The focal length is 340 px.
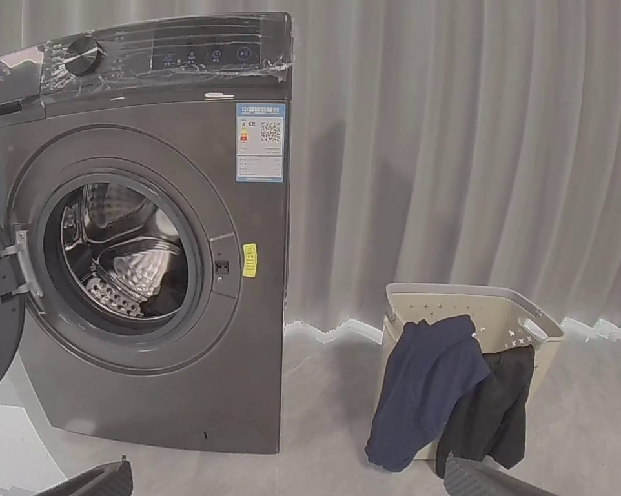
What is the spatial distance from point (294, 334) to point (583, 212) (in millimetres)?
1266

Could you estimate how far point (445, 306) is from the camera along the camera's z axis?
2.718ft

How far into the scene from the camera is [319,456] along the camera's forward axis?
69.2cm

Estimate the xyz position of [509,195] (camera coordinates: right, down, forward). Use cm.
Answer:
(69.5, -19.9, 109.6)

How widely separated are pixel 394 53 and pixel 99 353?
1.15 metres

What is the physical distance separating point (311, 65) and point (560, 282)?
4.254 feet

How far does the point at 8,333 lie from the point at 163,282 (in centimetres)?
34.2

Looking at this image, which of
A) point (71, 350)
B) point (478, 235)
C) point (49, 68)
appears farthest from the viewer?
point (478, 235)

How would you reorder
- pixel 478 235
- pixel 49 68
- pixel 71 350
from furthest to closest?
pixel 478 235
pixel 71 350
pixel 49 68

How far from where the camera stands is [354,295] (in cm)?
124.9

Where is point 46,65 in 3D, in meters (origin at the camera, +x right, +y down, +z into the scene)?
(-0.394, -0.298, 0.397)

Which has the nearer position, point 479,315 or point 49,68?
point 49,68

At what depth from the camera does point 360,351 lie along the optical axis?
1.12 metres

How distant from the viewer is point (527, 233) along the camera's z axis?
116.8cm

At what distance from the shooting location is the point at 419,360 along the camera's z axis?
0.54m

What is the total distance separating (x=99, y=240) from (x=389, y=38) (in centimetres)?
104.8

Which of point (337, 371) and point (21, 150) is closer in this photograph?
point (21, 150)

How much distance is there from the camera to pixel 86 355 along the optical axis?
1.861 ft

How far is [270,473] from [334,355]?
1.671ft

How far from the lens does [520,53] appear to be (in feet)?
3.13

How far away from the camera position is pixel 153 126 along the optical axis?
447mm

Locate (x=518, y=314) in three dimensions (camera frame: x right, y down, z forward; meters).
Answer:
(0.539, 0.156, 0.780)
